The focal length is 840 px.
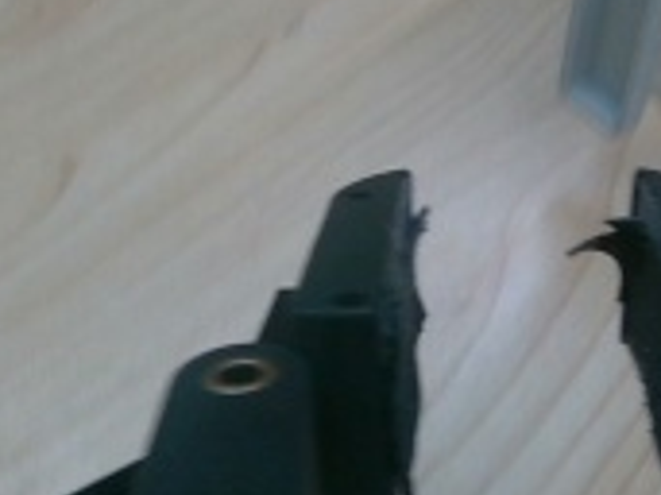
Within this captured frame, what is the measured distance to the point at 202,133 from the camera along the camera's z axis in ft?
0.788

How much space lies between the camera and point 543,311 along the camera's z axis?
19.2 centimetres

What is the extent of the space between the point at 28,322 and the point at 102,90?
0.077m

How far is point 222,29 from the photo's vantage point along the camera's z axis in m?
0.266

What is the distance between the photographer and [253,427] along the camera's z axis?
0.230ft

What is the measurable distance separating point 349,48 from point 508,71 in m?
0.048

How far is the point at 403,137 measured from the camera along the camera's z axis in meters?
0.230

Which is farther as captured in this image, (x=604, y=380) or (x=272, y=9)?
(x=272, y=9)

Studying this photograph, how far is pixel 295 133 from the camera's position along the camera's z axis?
23.6 centimetres

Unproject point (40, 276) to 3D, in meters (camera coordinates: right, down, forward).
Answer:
(-0.069, 0.007, 0.218)

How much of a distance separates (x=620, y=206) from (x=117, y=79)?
0.149 m

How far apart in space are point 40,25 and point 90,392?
133 mm

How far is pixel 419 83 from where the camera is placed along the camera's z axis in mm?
241

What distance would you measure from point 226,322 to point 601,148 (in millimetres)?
107

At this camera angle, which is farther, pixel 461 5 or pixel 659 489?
pixel 461 5

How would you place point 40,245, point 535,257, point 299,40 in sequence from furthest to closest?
point 299,40
point 40,245
point 535,257

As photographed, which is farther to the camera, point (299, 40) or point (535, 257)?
point (299, 40)

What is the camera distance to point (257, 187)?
0.742ft

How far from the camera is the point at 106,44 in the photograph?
0.268 m

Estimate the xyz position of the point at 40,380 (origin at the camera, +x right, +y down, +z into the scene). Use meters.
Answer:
(-0.064, 0.030, 0.201)

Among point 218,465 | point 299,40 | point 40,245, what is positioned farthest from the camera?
point 299,40

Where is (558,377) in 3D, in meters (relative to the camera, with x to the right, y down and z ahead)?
(0.051, 0.029, 0.181)

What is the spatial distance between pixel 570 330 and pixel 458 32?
0.351ft
